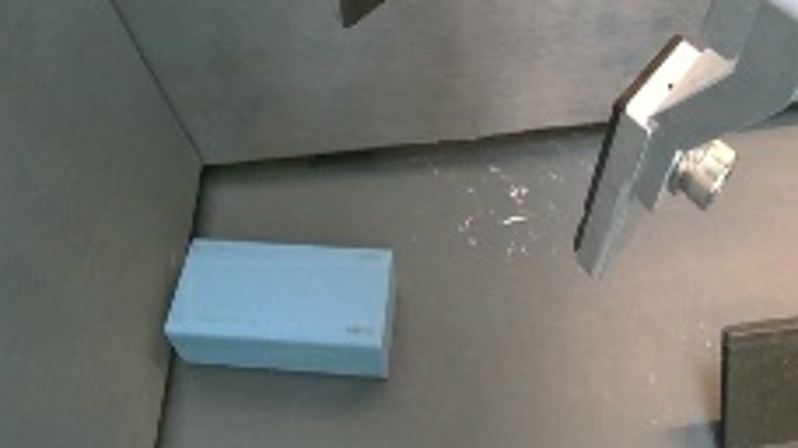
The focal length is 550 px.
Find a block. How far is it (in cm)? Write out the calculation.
Pixel: (246, 306)
Endpoints: (178, 300), (391, 314)
Size in the image = √((391 - 178)² + (314 - 300)²) = 213 px
Actual size ≈ 10.0 cm
Depth = focal length · actual size / size in the image = 550 · 10.0 / 213 = 25.8 cm
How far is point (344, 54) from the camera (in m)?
0.313
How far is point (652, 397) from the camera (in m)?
0.253
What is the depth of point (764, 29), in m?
0.087
